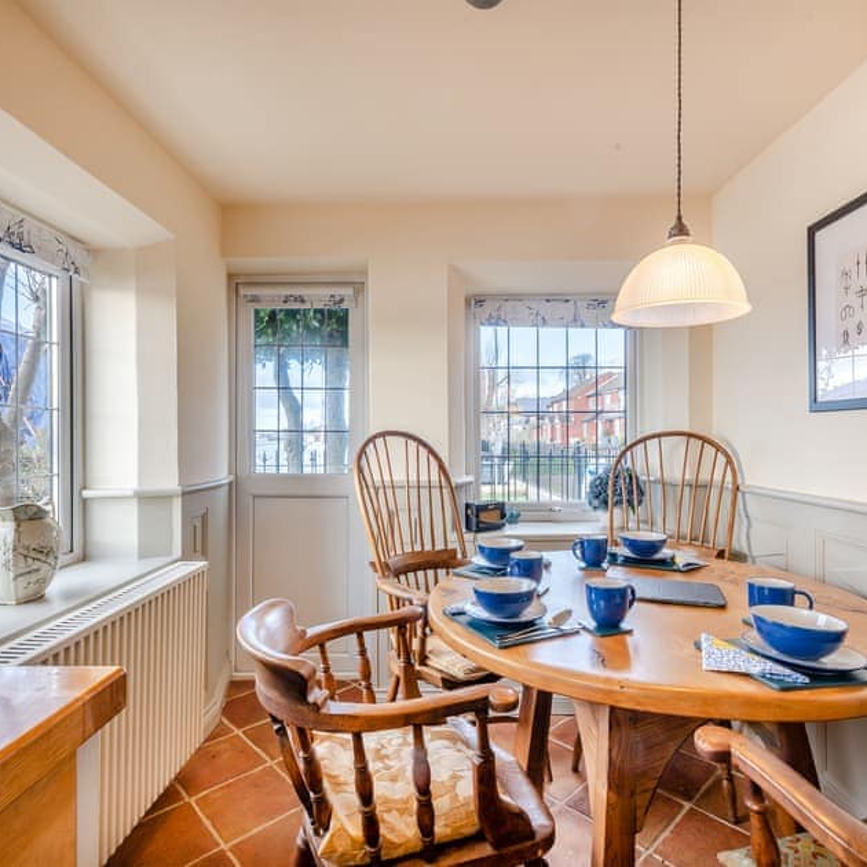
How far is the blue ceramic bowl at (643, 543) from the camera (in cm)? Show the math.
Edge pixels: (619, 541), (666, 543)
True size ≈ 16.7 cm
Size in the image = sqrt((666 - 619)^2 + (543 - 541)^2) = 47 px
Focal length ≈ 520 px
Depth = focal length * true size / size in the image = 520 * 16.7 / 47 = 184.8 cm
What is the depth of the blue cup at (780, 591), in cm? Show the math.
Edge pixels: (746, 595), (813, 597)
True size ≈ 16.3 cm
Size in the image = sqrt((813 - 746)^2 + (597 - 595)^2) = 67 px
Depth = focal length * true size / size in the image = 520 * 16.3 / 67 = 126.5 cm
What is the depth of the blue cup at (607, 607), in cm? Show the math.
Edge pixels: (610, 578), (610, 630)
True size ≈ 11.8 cm
Size in the image = 630 - 578 = 52 px
Depth = focal length * true size / size in the image = 520 * 11.8 / 52 = 118.0 cm
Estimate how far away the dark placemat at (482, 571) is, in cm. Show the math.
Edge pixels: (451, 570), (506, 574)
True size ≈ 18.0 cm
Size in the image = sqrt((506 - 451)^2 + (574 - 570)^2) = 55 px
Depth = focal length * true size / size in the image = 520 * 18.0 / 55 = 170.2 cm
